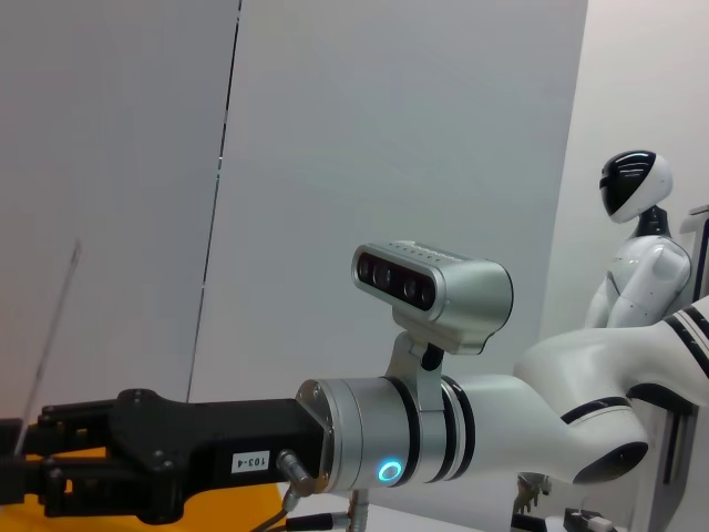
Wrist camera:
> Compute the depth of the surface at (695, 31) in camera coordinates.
About 238.7 cm.
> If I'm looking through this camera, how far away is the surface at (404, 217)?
About 78.2 cm.
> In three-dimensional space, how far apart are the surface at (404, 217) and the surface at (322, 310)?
About 14.7 cm.
